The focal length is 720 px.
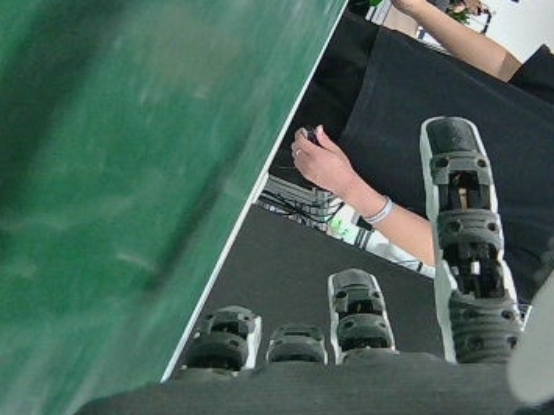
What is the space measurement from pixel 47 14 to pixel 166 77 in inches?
1.78

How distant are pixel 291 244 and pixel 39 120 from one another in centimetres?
51.2

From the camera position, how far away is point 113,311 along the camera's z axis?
0.526ft

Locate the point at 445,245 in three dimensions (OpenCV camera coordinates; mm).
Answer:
(44, 10, 187)

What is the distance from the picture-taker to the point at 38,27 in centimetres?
7.6

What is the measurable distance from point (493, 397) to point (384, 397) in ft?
0.04

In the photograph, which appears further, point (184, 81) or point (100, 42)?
point (184, 81)

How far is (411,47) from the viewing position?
147.7 cm

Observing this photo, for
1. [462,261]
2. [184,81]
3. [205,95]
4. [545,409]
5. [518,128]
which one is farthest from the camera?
[518,128]

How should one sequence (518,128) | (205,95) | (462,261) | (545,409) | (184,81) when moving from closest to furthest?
(545,409), (184,81), (205,95), (462,261), (518,128)

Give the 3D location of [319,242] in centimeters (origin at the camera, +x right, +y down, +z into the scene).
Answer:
(3.4, 2.8, 58.8)

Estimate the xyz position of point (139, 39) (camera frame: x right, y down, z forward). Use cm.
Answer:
(-1.9, -2.4, 10.3)

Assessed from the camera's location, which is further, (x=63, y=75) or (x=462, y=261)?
(x=462, y=261)

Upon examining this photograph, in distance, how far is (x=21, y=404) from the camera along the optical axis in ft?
0.41

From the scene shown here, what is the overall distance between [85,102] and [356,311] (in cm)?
14.9

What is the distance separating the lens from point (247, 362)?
0.20 meters

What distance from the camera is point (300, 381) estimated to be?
0.304 ft

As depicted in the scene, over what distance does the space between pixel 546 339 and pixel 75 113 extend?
0.06 meters

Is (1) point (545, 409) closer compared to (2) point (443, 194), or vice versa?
(1) point (545, 409)

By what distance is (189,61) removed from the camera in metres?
0.13

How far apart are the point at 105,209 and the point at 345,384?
0.175ft

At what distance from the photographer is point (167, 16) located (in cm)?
10.9

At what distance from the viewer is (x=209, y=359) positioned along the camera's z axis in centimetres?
19.4
